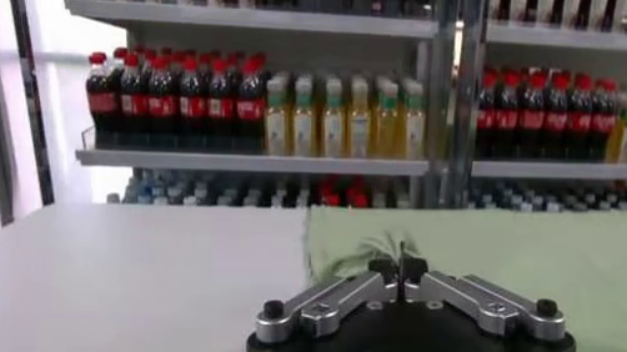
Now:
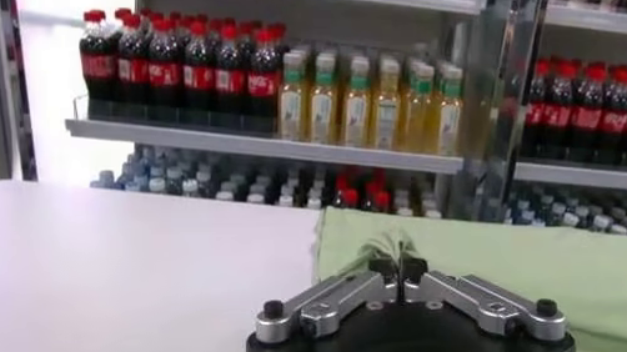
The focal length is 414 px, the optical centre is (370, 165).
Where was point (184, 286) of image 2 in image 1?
[217, 263]
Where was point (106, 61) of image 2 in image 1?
[110, 97]
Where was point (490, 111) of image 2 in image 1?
[446, 119]
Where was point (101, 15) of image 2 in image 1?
[103, 57]
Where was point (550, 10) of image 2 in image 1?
[492, 30]
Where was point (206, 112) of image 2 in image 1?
[201, 137]
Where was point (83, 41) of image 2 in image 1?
[89, 81]
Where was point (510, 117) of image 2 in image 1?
[465, 123]
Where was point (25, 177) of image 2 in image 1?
[44, 204]
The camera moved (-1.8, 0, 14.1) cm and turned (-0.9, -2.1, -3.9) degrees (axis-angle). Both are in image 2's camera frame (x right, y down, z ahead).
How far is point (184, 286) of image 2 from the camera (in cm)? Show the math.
Match in image 1: (217, 263)
Lens distortion: small
With the camera's turn undone = (217, 263) rotated by (0.9, 2.1, 3.9) degrees = (229, 245)
Shift in x = 229 − 184 = 45 px
Pixels from centre = 229 − 370 = -141 px
Depth = (focal length × move right − pixels from centre × move ahead) / shift = (414 × (-1.8) − (-141) × 14.1) / 45 = (-745.2 − (-1988.1)) / 45 = 1242.9 / 45 = 27.6 cm
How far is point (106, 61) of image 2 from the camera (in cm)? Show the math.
Match in image 1: (110, 97)
Lens distortion: small
With the camera's turn undone = (110, 97) rotated by (0.9, 2.1, 3.9) degrees = (135, 75)
Shift in x = 135 − 106 = 29 px
Pixels from centre = 135 − 370 = -235 px
Depth = (focal length × move right − pixels from centre × move ahead) / shift = (414 × (-1.8) − (-235) × 14.1) / 29 = (-745.2 − (-3313.5)) / 29 = 2568.3 / 29 = 88.6 cm
